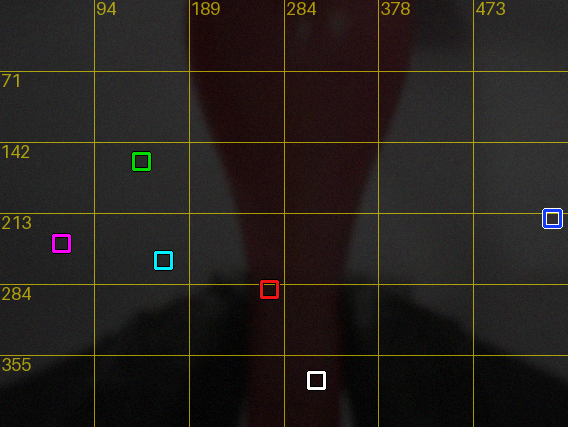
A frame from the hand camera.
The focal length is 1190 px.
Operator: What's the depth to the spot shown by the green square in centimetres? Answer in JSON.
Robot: {"estimate_cm": 22}
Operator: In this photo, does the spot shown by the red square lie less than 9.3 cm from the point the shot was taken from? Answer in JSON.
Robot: {"estimate": false}
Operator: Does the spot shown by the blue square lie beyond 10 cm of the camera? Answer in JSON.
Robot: {"estimate": true}
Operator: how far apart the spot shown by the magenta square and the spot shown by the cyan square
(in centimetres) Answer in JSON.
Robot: {"estimate_cm": 2}
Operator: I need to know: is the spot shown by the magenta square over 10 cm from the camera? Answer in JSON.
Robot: {"estimate": true}
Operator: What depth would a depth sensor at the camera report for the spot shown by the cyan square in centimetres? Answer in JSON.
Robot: {"estimate_cm": 22}
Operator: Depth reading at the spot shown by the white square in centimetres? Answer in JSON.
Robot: {"estimate_cm": 16}
